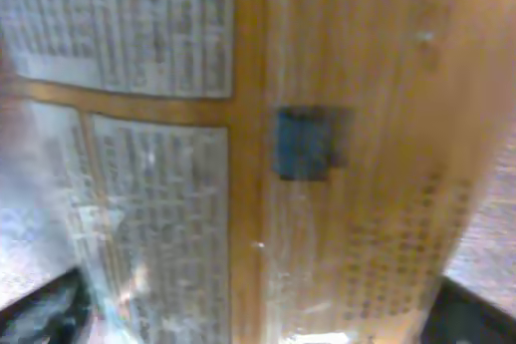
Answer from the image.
the packet height off gripper centerline, wrist view ... up by 5.8 centimetres
the packet side-to-side offset ... right by 1.0 centimetres
viewer distance to the packet ... 3.8 centimetres
